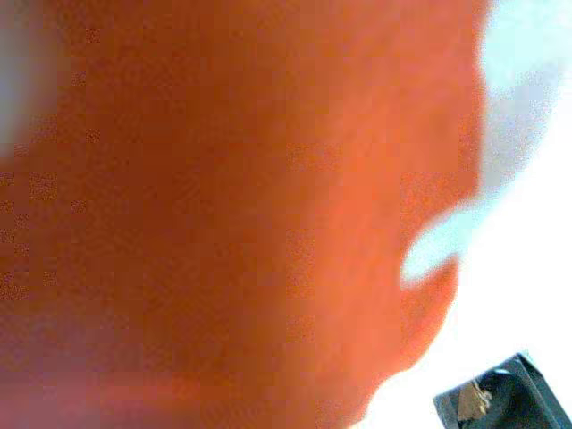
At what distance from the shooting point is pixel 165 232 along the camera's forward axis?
0.331ft

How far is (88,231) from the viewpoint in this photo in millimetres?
93

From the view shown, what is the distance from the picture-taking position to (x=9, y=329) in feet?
0.285

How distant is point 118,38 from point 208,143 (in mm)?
33

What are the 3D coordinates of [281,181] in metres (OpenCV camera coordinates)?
(-0.002, -0.008, 0.113)

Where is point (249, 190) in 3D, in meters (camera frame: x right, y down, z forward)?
(-0.011, -0.005, 0.109)

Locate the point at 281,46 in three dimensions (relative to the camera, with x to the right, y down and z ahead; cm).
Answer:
(-0.2, -4.6, 10.2)

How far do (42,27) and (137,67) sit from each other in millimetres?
21

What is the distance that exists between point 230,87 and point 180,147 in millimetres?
22

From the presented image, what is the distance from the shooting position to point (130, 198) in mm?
97

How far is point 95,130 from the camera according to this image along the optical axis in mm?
91

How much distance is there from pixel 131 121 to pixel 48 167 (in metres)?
0.023

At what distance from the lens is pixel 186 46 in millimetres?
93

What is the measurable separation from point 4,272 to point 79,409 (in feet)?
0.130

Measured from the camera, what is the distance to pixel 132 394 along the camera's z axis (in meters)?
0.098

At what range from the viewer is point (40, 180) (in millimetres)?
89

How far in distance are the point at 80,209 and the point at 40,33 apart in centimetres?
4.2

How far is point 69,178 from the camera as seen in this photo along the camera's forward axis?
0.299 ft
